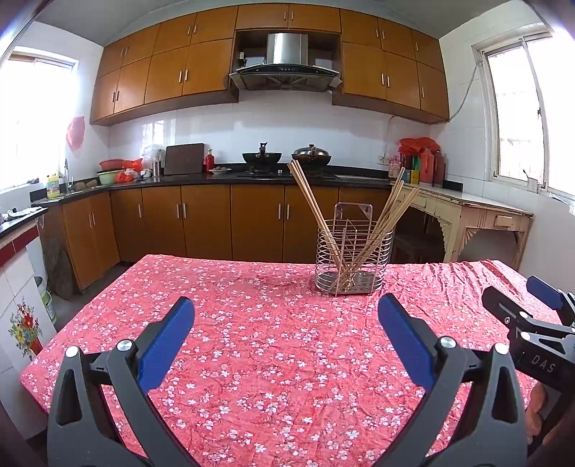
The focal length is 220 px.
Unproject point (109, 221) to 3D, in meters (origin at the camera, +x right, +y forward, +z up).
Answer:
(-1.529, 1.460, 0.106)

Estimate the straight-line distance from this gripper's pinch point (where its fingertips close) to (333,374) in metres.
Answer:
0.186

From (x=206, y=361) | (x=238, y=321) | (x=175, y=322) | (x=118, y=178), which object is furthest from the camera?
(x=118, y=178)

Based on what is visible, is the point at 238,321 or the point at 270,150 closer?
the point at 238,321

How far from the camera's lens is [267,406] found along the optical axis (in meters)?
0.187

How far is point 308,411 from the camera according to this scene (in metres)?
0.182

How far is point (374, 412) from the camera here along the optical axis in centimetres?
17.2

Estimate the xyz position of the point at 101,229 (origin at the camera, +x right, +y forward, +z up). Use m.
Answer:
(-1.531, 1.353, 0.033)

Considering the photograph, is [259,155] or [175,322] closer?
[175,322]

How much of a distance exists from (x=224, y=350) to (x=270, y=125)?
196.8 cm

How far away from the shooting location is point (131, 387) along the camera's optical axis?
40mm

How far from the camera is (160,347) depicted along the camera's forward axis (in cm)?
6.7

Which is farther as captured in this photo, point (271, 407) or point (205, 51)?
point (205, 51)

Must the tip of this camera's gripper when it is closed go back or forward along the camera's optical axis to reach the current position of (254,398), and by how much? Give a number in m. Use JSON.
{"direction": "forward", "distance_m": 0.067}

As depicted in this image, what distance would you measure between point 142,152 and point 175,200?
1.018m

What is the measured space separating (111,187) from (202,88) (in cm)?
112.0

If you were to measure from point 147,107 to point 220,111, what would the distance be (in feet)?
2.381

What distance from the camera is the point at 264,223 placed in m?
1.556

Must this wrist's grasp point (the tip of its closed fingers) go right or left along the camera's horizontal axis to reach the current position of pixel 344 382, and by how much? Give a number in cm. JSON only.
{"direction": "right", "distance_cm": 7.1}

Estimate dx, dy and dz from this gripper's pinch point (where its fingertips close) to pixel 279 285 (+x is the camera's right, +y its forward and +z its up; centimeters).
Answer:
(-1.5, 31.6, -7.2)

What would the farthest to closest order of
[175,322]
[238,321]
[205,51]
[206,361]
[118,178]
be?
[118,178]
[205,51]
[238,321]
[206,361]
[175,322]

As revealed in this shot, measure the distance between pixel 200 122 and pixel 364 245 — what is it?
6.686 feet

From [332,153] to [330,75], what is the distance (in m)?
0.755

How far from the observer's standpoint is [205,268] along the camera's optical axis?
0.497 meters

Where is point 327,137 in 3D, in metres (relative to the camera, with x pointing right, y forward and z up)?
(0.381, 1.906, 0.893)

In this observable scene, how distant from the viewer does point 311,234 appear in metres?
1.589

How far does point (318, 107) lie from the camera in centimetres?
182.2
